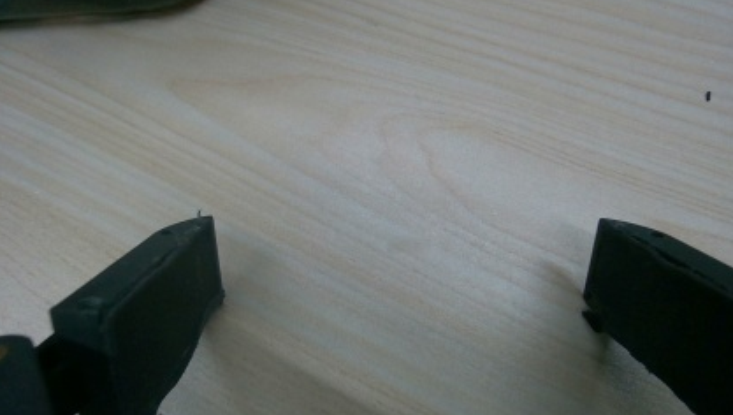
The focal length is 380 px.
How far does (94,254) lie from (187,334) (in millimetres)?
54

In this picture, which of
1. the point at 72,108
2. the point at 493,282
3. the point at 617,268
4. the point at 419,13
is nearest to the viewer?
the point at 617,268

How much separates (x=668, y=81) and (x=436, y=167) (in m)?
0.089

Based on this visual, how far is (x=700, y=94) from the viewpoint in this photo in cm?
12.6

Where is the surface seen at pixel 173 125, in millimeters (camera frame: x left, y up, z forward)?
(62, 26, 123)

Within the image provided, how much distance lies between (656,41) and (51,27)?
22.7 cm

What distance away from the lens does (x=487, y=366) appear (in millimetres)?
89

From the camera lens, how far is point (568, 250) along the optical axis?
0.102 metres

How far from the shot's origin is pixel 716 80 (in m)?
0.129

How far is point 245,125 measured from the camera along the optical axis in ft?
0.402

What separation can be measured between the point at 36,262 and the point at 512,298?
12.6 centimetres

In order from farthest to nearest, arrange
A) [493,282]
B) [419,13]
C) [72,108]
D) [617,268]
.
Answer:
[419,13] > [72,108] > [493,282] > [617,268]

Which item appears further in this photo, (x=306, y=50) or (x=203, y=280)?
(x=306, y=50)

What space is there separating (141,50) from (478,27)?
0.126 metres

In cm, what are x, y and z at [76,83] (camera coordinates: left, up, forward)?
(10.1, 4.3, 13.2)

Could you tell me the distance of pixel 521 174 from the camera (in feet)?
0.371

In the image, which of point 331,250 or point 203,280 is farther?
point 331,250

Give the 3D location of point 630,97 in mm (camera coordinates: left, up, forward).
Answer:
(-88, 37, 126)

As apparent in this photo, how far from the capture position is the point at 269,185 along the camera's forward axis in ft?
0.368

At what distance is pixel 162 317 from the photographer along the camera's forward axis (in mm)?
62

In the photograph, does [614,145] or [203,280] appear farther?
[614,145]

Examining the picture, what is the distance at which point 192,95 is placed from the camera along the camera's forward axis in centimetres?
12.9

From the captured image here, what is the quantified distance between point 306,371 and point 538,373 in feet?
0.177
